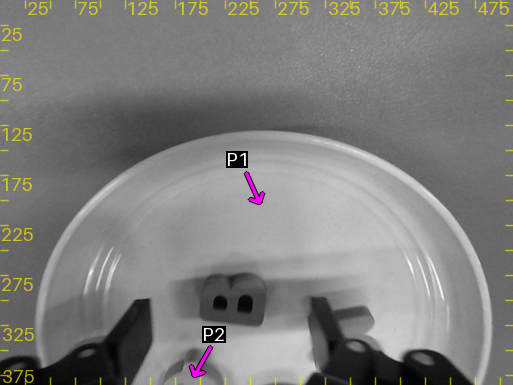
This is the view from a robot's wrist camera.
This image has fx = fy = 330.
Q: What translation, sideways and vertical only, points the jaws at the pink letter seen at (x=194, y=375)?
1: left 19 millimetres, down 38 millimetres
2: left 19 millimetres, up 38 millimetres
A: 1
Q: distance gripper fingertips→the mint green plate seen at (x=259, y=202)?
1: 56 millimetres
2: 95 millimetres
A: 1
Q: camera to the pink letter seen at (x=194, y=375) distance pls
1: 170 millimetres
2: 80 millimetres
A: 1
